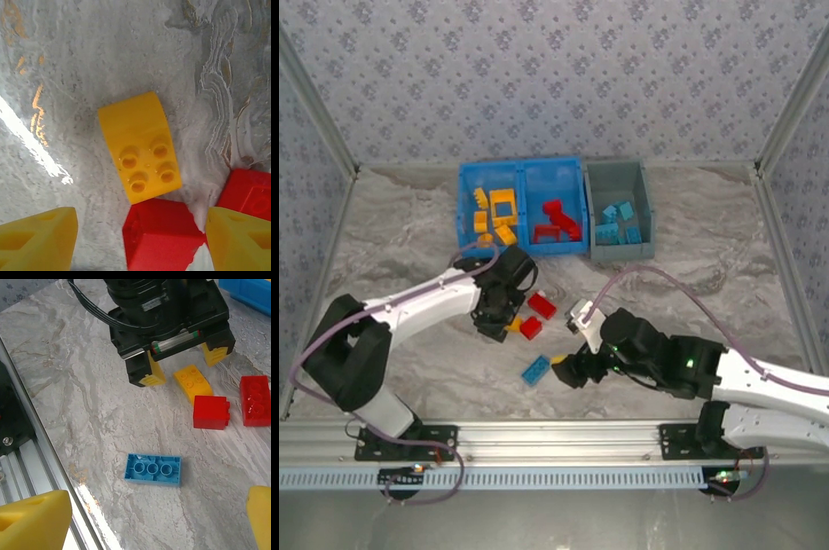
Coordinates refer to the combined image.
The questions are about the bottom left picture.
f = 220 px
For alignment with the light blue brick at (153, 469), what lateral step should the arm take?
left: 0.4 cm

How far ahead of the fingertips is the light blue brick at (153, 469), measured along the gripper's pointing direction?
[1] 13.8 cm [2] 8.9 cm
[1]

